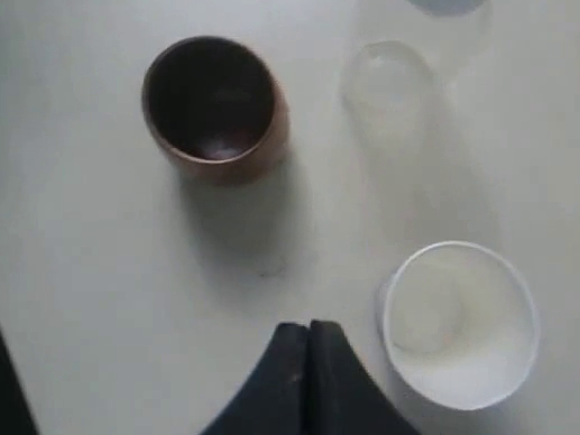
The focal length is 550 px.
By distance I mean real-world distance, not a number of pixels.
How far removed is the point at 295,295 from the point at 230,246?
0.164 ft

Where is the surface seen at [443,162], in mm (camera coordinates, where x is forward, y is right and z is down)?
(344, 97, -35)

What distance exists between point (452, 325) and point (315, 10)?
0.215 meters

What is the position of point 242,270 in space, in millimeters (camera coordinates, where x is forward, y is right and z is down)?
(339, -29, 33)

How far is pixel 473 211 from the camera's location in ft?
1.118

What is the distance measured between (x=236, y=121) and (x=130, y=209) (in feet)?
0.277

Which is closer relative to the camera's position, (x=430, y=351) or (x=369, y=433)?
(x=369, y=433)

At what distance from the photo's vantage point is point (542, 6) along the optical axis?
35.3cm

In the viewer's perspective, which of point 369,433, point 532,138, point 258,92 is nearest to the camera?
point 369,433

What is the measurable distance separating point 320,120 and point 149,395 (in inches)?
7.69

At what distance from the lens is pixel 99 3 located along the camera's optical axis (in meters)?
0.357

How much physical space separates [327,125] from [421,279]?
113 mm

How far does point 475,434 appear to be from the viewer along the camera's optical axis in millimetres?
327

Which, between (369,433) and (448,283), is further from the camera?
(448,283)

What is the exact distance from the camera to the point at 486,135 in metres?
0.345

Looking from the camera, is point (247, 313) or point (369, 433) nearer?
point (369, 433)

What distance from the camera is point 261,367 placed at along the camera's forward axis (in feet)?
0.313

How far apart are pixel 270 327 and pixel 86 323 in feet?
0.358

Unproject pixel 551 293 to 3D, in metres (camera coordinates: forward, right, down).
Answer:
(0.335, 0.160, 0.046)

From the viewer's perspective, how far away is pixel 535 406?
32.7 cm

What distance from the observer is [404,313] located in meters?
0.329

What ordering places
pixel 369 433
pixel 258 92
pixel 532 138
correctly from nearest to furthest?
pixel 369 433
pixel 258 92
pixel 532 138

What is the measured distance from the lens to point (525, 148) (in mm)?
344
